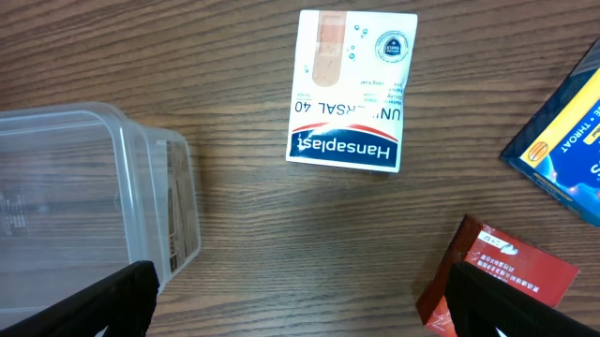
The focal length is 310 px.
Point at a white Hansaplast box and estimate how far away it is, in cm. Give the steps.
Pixel: (352, 89)
Opposite edges: (292, 81), (403, 93)
Size in pixels = √((403 − 292)² + (93 − 81)²) = 112 px
Real size ≈ 7.5 cm
Distance from the camera = focal length × real size ÷ size in pixels = 310 × 7.5 ÷ 112 = 20.8 cm
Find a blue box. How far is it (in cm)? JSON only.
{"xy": [567, 131], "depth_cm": 19.9}
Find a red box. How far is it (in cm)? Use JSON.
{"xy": [517, 265], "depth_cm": 20.9}
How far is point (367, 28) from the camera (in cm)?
20.3
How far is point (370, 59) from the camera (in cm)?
20.3
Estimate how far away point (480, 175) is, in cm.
23.6
